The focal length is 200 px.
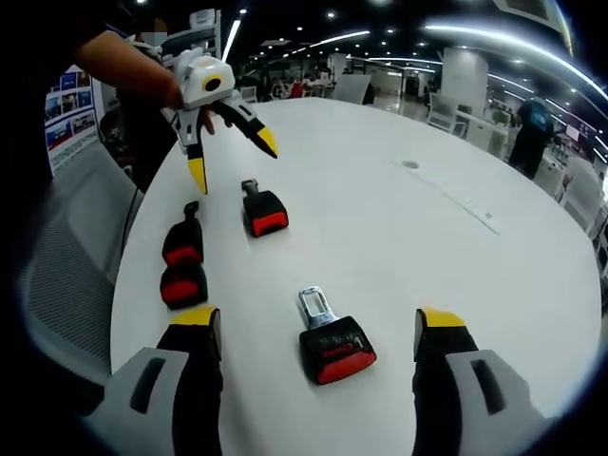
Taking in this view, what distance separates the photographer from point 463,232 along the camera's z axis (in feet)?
0.838

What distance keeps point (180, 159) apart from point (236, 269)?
0.554m

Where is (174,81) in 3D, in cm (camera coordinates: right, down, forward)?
(-20.9, -22.1, 19.4)

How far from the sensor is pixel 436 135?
2.418 ft

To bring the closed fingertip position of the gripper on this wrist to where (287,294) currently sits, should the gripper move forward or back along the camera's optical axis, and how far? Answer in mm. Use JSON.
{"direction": "forward", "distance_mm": 68}

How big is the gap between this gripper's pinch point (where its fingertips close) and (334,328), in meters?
0.026

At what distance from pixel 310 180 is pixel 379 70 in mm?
6571

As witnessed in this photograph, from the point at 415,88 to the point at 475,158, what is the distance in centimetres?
566.9

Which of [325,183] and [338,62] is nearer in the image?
[325,183]

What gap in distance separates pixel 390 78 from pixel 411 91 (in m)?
0.753

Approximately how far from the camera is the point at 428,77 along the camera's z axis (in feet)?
12.200

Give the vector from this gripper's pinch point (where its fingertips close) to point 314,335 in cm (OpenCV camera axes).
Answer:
(-0.1, 2.1, 1.0)

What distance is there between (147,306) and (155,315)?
0.069ft

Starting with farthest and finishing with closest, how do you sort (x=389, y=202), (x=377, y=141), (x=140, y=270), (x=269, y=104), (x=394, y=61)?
(x=394, y=61), (x=269, y=104), (x=377, y=141), (x=389, y=202), (x=140, y=270)

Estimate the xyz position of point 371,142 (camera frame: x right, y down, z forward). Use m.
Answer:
(0.186, -0.250, 0.557)

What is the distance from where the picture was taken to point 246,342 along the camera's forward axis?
0.153 metres

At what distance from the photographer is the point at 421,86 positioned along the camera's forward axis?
4.022 metres

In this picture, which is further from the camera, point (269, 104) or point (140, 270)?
point (269, 104)

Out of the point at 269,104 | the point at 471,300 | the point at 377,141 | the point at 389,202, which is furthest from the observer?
the point at 269,104

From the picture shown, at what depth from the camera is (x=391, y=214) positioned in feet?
0.958

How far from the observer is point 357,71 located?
479.7 centimetres

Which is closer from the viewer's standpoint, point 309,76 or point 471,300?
point 471,300

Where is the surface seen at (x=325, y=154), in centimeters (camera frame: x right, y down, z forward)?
(3.7, -17.7, 48.1)

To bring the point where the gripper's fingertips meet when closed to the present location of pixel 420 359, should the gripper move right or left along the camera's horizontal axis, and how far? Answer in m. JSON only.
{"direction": "right", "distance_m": 0.048}

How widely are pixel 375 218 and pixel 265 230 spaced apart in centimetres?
15.6

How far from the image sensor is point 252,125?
248 millimetres

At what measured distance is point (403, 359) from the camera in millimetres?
134
